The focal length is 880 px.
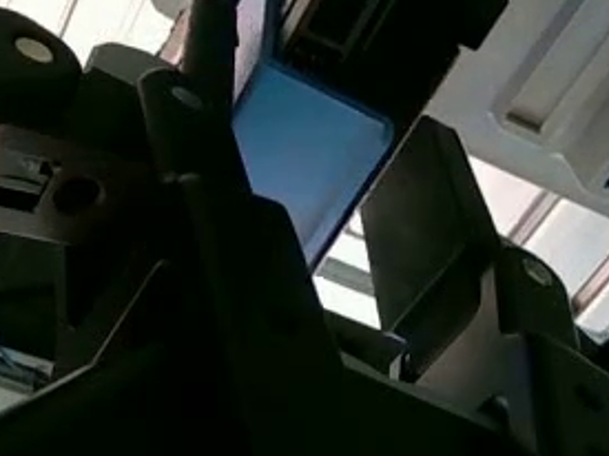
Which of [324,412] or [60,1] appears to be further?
[60,1]

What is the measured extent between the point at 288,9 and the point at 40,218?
4.6cm

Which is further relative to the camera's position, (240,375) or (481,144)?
(481,144)

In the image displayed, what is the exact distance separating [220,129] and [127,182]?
0.59 inches

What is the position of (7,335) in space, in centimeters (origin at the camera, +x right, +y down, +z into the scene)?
(-39.9, 14.4, 116.9)

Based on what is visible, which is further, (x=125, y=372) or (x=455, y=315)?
(x=455, y=315)

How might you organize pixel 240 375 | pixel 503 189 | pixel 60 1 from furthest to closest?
pixel 503 189, pixel 60 1, pixel 240 375

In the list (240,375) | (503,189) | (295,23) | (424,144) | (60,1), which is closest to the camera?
(240,375)

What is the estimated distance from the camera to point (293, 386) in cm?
7.8

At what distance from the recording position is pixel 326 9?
11.7 centimetres

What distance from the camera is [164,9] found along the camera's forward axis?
26.8cm

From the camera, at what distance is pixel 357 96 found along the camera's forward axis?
0.12 m

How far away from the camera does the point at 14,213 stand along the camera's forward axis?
10.3 cm

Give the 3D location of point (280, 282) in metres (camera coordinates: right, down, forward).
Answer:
(-0.003, 0.005, 0.089)

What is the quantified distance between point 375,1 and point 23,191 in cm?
5.2

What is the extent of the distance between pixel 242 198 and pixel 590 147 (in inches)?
8.48

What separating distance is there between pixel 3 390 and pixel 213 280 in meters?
1.31

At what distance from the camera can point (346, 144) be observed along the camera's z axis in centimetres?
12.4

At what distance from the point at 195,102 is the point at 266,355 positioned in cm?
4.8

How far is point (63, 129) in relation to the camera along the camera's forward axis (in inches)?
4.35

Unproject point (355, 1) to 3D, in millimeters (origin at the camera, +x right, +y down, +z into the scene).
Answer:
(7, -30, 117)

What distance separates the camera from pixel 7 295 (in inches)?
49.20

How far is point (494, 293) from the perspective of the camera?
0.12 meters
